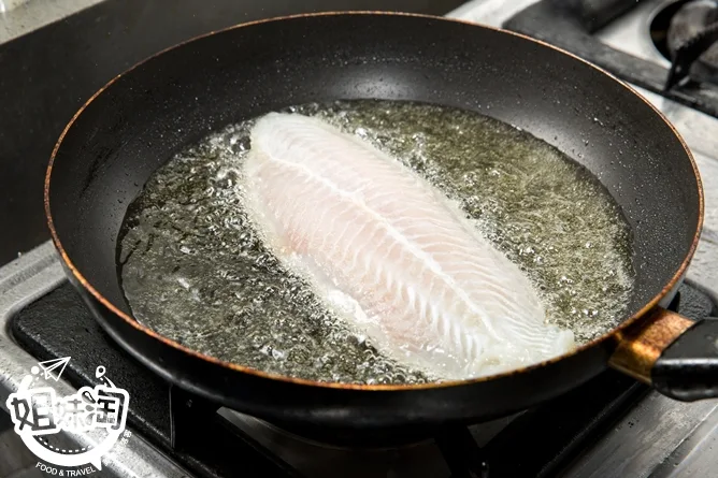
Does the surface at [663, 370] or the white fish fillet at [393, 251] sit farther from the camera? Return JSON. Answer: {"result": "white fish fillet at [393, 251]"}
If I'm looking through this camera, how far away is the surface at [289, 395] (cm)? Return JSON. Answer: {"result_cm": 44.9}
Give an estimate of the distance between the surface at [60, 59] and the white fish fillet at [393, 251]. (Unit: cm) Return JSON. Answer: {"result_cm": 25.8}
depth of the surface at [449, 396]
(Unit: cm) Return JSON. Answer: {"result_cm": 44.6}
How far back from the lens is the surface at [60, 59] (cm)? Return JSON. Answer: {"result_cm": 69.7}
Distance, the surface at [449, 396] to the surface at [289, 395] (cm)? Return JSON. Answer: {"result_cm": 6.0}
